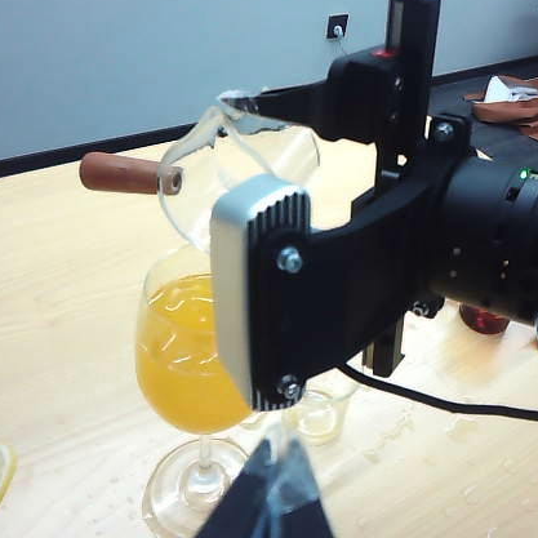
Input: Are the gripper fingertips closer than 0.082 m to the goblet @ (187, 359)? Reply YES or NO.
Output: NO
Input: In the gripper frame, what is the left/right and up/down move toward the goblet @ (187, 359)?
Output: 0.063 m left, 0.114 m down
